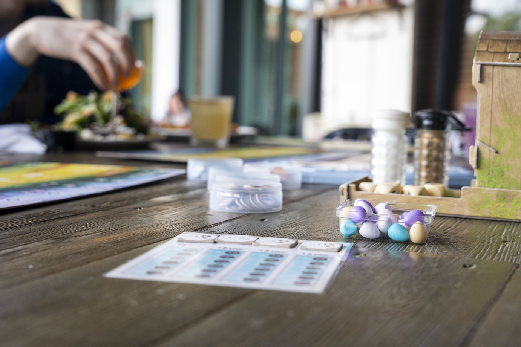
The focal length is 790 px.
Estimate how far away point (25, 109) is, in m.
1.69
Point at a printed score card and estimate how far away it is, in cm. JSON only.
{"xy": [239, 261], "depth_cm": 56.0}
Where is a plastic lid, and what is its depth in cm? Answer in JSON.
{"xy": [237, 175], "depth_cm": 78.8}
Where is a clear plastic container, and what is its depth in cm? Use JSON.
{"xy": [386, 221], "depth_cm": 61.8}
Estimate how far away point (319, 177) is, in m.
0.92
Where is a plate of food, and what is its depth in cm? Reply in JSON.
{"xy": [103, 122], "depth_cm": 133.3}
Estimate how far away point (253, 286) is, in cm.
52.2
